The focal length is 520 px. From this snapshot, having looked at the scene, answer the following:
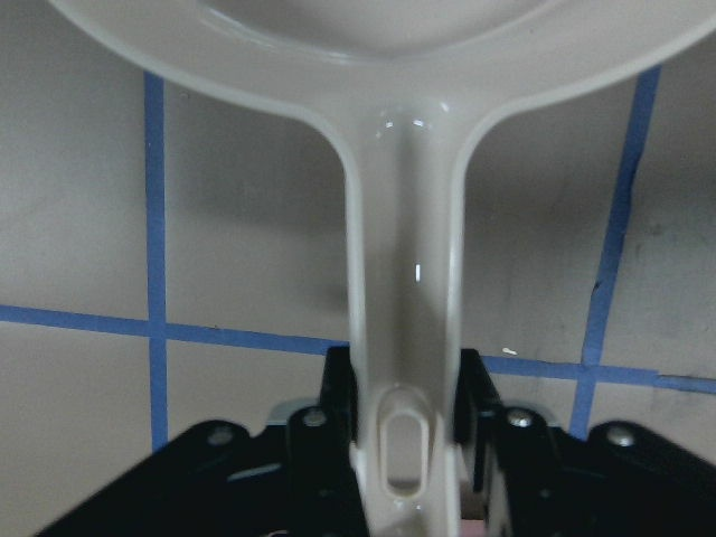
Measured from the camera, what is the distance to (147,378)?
302 mm

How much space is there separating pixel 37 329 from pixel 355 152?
0.25 meters

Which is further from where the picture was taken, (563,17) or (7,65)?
(7,65)

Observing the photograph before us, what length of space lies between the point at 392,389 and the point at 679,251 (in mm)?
196

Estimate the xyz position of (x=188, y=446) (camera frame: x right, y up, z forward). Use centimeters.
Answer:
(-3.3, -3.4, 9.8)

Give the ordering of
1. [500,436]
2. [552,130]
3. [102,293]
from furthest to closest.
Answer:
[102,293], [552,130], [500,436]

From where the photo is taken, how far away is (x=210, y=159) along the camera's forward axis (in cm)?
27.7

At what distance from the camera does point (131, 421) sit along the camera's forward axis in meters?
0.31

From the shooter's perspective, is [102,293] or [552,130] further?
[102,293]

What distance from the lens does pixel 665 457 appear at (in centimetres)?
9.6

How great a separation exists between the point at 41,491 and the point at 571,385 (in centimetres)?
32.8

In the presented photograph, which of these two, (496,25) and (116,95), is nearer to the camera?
(496,25)

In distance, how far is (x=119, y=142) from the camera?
0.28 m

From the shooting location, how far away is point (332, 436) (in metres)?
0.10

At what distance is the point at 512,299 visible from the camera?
281mm

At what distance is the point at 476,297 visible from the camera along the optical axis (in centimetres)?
28.2

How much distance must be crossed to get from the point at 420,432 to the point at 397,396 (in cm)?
1.5

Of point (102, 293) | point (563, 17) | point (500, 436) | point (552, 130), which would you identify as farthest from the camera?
point (102, 293)

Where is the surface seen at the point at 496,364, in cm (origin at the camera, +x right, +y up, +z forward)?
(7.4, -5.4, 28.9)

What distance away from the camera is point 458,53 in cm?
17.8

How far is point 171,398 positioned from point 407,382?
7.60 inches

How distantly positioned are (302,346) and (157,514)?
0.685 feet

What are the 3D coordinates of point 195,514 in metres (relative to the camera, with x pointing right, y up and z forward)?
(-0.029, -0.042, 0.088)
